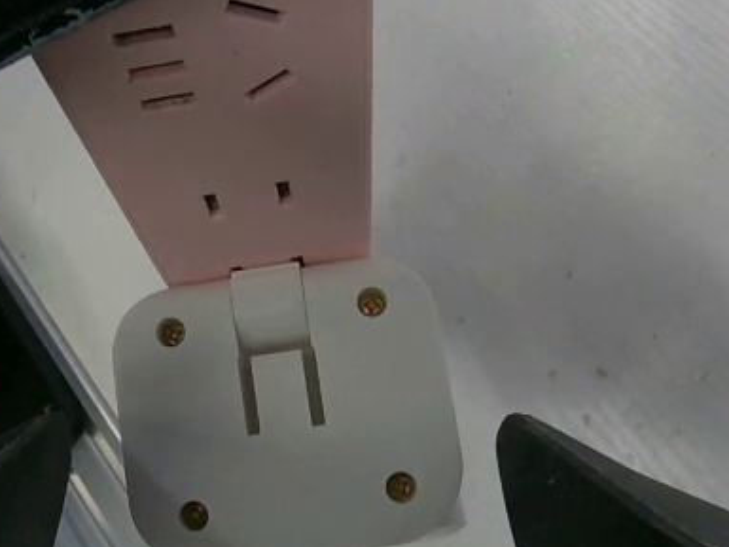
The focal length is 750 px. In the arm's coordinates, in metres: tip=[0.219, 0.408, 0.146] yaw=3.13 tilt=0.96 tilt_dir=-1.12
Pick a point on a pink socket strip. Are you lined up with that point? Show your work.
Pink socket strip: at (213, 95)
Spot straight below the gripper: (282, 432)
Error right in the image ≈ 0.020 m (measured in the arm's xy plane; from this camera angle, the point appears left of the landing spot)
Error up in the image ≈ 0.052 m
Image right, in the arm's axes = (cos(yaw), sin(yaw)) = (cos(3.13), sin(3.13)) = (-1.000, 0.012)
Image up, in the arm's axes = (-sin(yaw), cos(yaw)) = (-0.012, -1.000)
Move = error right · image right + error up · image up = 0.020 · (-1.000, 0.012) + 0.052 · (-0.012, -1.000) = (-0.021, -0.052) m
Goal = tip + move = (0.219, 0.408) + (-0.021, -0.052) = (0.198, 0.356) m
Length of the move = √((-0.021)² + (-0.052)²) = 0.056 m
Lined up (within 0.02 m)? 0.056 ≥ 0.02, so no
